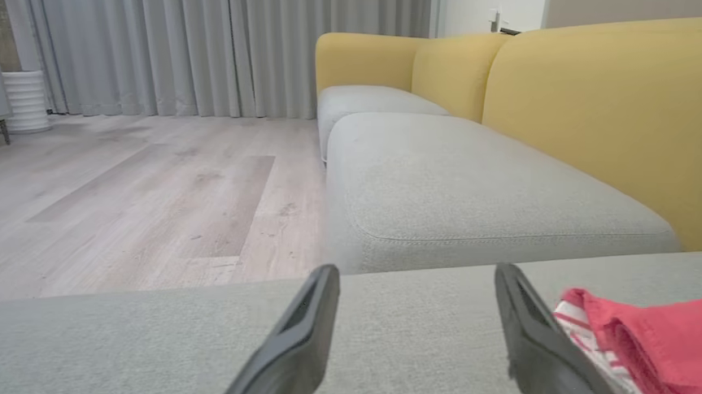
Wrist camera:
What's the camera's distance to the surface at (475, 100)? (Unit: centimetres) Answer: That's 162.8 centimetres.
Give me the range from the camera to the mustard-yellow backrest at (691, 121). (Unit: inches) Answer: Estimated at 24.7 inches.
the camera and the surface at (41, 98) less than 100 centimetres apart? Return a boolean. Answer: False
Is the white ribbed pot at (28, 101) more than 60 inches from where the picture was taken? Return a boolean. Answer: True
